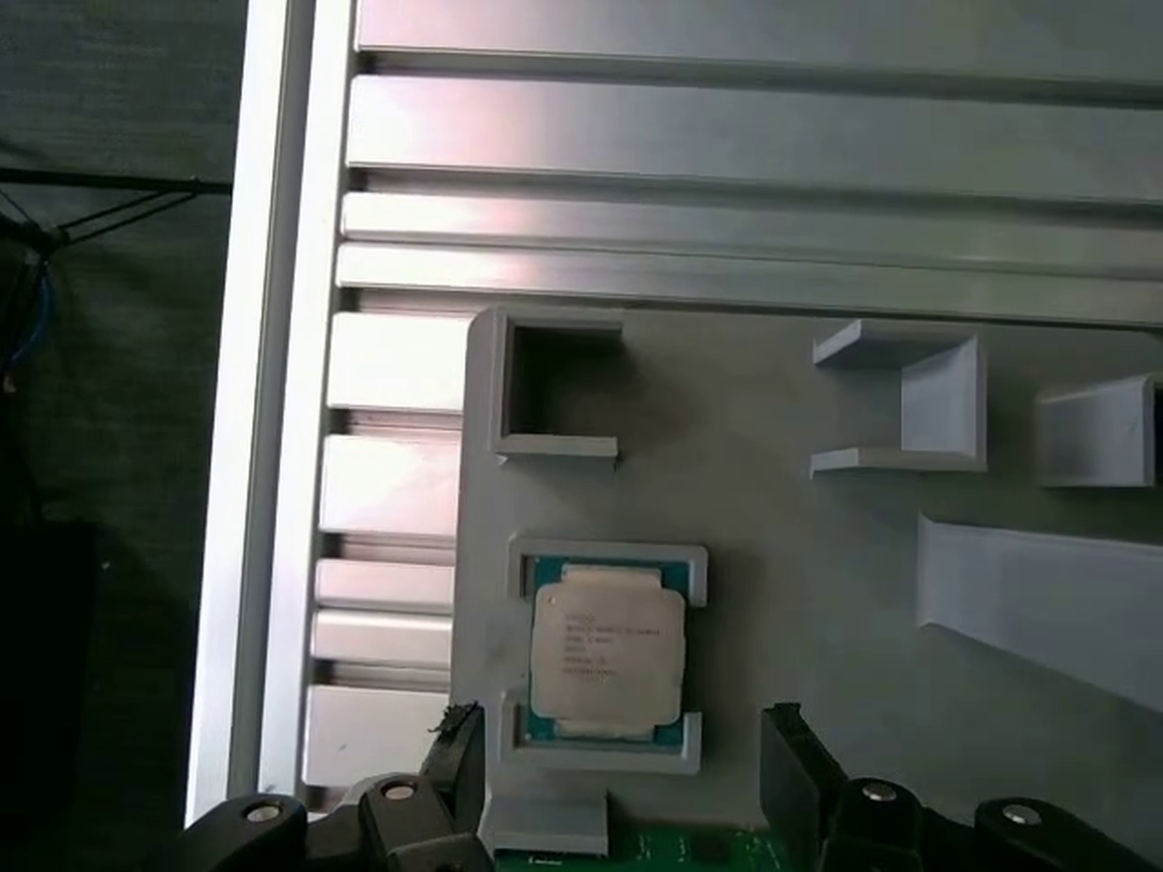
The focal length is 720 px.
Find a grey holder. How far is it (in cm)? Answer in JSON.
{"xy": [1096, 427], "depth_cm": 19.6}
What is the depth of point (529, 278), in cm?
23.3
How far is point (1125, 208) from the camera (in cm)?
23.0
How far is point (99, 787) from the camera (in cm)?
105.8
